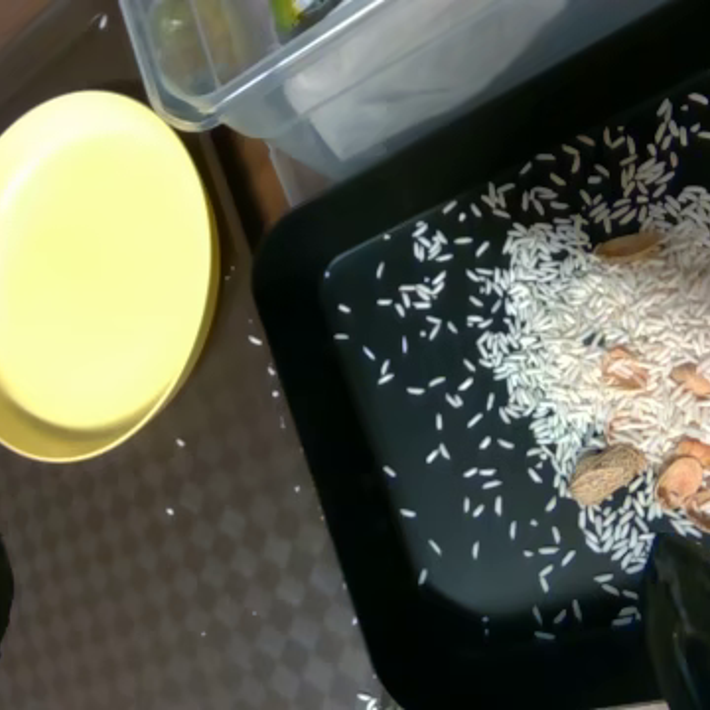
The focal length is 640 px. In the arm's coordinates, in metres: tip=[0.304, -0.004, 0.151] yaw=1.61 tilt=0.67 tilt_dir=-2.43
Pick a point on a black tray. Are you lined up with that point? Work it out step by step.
Black tray: at (462, 657)
Where the gripper would land if it went straight down: (510, 478)
Error right in the picture: about -0.019 m
Error up in the picture: about -0.067 m
Picture right, in the arm's axes = (cos(yaw), sin(yaw)) = (cos(1.61), sin(1.61)) = (-0.039, 0.999)
Picture up, in the arm's axes = (-sin(yaw), cos(yaw)) = (-0.999, -0.039)
Move = error right * picture right + error up * picture up = -0.019 * (-0.039, 0.999) + (-0.067) * (-0.999, -0.039) = (0.068, -0.016) m
Goal = tip + move = (0.304, -0.004) + (0.068, -0.016) = (0.372, -0.020) m
Distance to move = sqrt(0.068^2 + (-0.016)^2) = 0.070 m
Lined up (within 0.02 m)? 0.070 >= 0.02, so no
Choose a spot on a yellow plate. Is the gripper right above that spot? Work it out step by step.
Yellow plate: at (79, 265)
Where the gripper would land if it went straight down: (510, 478)
Error right in the picture: about -0.213 m
Error up in the picture: about 0.098 m
Picture right, in the arm's axes = (cos(yaw), sin(yaw)) = (cos(1.61), sin(1.61)) = (-0.039, 0.999)
Picture up, in the arm's axes = (-sin(yaw), cos(yaw)) = (-0.999, -0.039)
Move = error right * picture right + error up * picture up = -0.213 * (-0.039, 0.999) + 0.098 * (-0.999, -0.039) = (-0.090, -0.217) m
Goal = tip + move = (0.304, -0.004) + (-0.090, -0.217) = (0.214, -0.221) m
Distance to move = sqrt((-0.090)^2 + (-0.217)^2) = 0.235 m
Lined up (within 0.02 m)? 0.235 >= 0.02, so no
